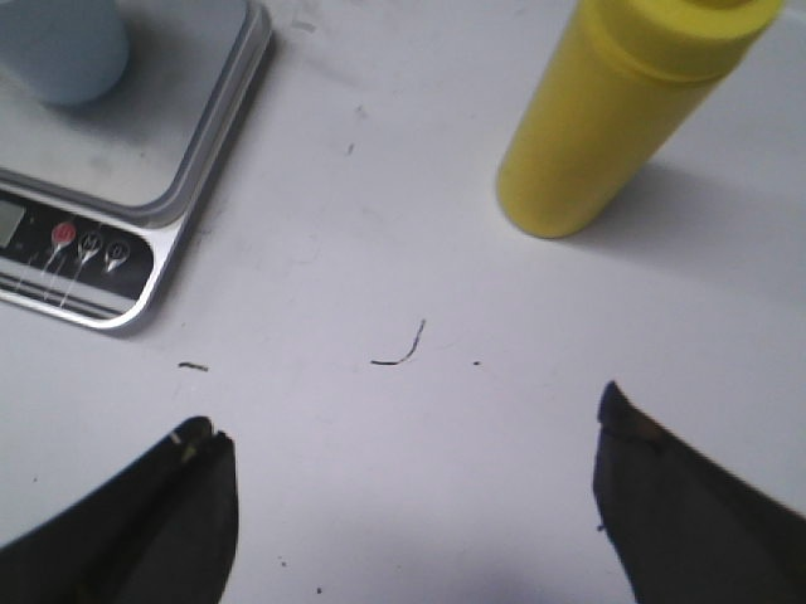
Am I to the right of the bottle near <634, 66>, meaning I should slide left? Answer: no
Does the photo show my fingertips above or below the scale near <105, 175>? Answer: below
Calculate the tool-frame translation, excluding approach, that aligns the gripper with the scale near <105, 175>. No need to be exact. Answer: left by 6 inches; up by 1 inch
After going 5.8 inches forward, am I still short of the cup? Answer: yes
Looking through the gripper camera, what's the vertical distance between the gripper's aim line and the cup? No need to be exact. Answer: up by 3 inches
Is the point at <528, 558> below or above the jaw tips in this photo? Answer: below
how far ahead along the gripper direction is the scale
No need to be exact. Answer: 8 inches
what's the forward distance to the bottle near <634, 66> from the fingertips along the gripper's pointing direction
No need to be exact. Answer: 5 inches
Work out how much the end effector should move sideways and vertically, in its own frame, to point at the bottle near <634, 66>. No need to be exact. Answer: right by 3 inches; up by 3 inches
